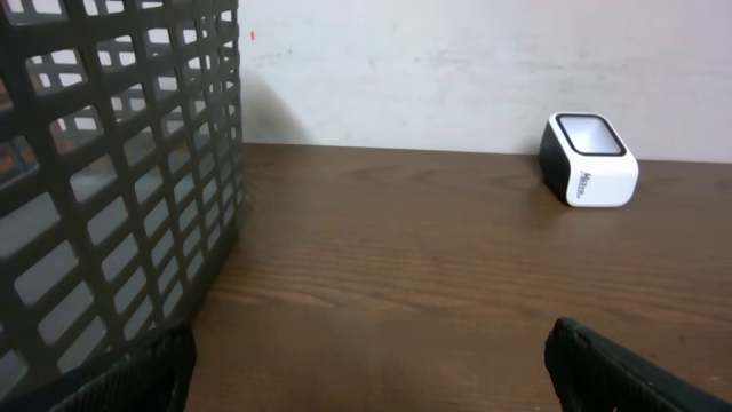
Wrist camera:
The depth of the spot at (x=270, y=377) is 27 cm.
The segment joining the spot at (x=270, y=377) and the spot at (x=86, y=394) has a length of 23 cm.
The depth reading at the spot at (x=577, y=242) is 42 cm.
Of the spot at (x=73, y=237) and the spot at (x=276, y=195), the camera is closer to the spot at (x=73, y=237).
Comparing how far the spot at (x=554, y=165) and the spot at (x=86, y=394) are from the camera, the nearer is the spot at (x=86, y=394).
